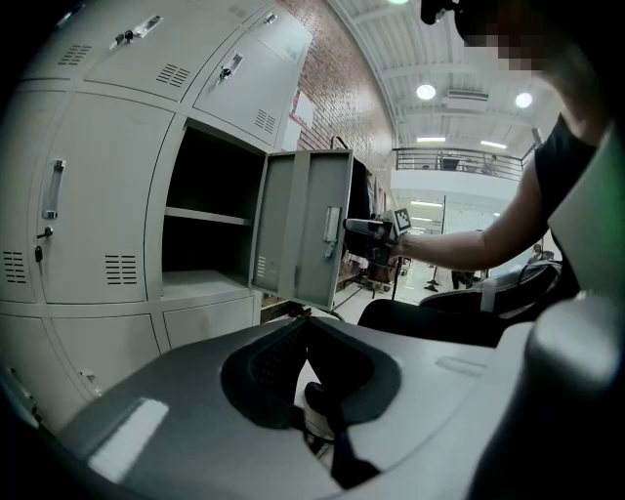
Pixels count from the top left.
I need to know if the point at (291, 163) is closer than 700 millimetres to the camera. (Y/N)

Y

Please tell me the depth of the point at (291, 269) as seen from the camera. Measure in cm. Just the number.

40.3

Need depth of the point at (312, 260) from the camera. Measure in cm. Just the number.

38.5

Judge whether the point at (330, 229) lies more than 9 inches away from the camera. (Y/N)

Y

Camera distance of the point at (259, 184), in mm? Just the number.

459

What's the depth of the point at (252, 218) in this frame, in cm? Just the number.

46.8

